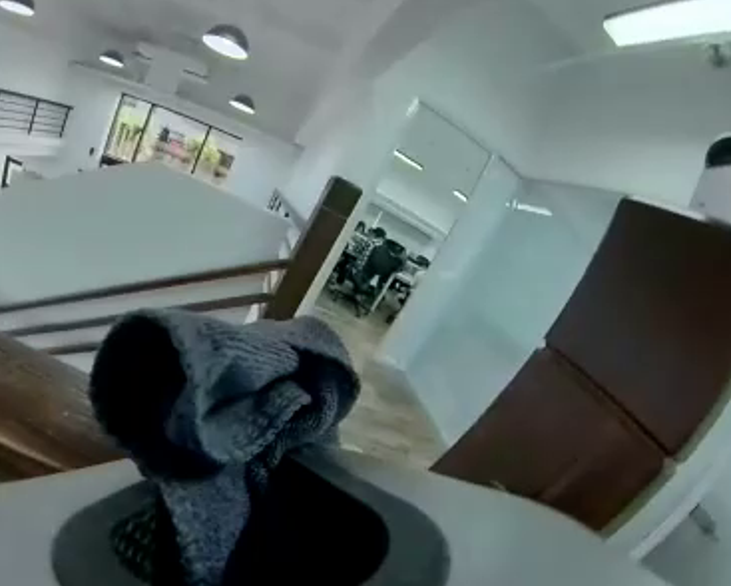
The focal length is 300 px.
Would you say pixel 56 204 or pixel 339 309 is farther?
pixel 339 309

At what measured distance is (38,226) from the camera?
1000mm

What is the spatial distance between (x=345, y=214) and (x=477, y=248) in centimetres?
195.7

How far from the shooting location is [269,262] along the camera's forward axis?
1431 mm

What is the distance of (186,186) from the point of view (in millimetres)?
1232

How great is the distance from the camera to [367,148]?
238.1cm

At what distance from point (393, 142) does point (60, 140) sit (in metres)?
7.420

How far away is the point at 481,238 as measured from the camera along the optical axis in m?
2.956

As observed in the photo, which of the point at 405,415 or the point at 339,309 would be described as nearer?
the point at 405,415

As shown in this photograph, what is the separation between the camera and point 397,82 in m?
2.263

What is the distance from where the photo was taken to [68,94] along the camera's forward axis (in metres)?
3.786

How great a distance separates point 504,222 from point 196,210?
2.700m

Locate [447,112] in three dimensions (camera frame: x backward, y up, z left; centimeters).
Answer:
(-248.1, 152.5, -77.2)

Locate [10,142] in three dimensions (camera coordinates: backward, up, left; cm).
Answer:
(-270.3, 301.9, 622.9)

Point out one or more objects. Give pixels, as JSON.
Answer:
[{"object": "cloth", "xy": [216, 395]}]

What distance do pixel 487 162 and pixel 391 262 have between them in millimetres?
1701

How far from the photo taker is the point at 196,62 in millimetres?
3991

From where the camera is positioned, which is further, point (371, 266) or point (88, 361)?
point (371, 266)
